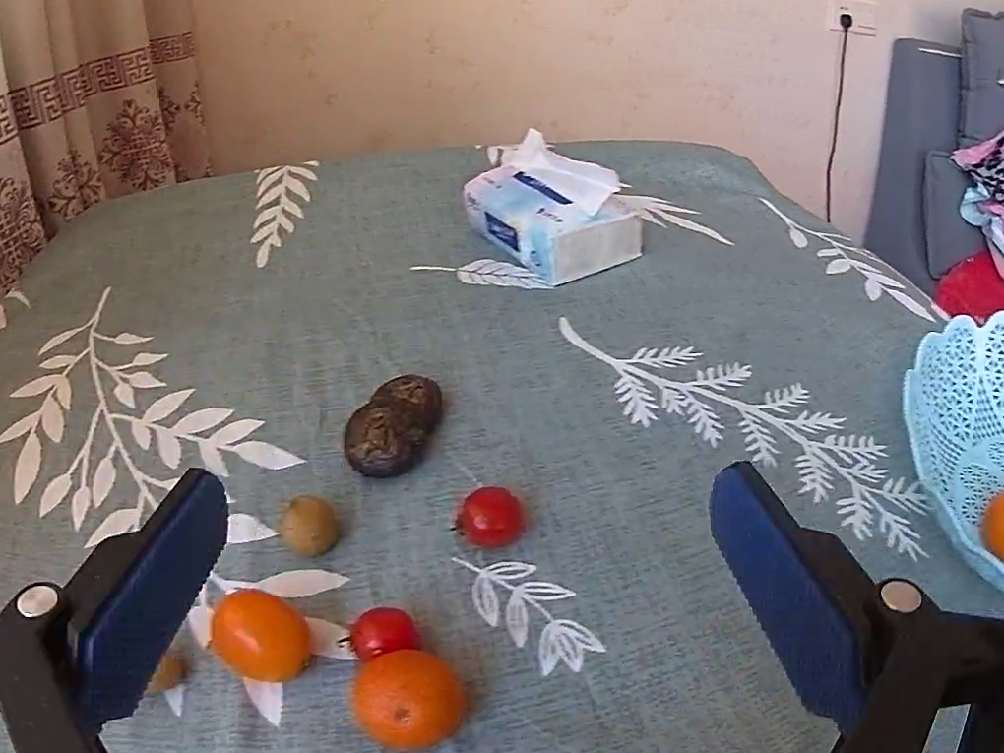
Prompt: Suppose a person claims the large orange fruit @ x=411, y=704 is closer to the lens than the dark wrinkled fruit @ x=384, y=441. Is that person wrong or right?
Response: Right

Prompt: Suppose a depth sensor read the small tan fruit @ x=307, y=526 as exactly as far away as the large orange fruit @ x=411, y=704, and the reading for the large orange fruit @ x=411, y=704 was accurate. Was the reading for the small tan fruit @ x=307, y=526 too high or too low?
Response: Too low

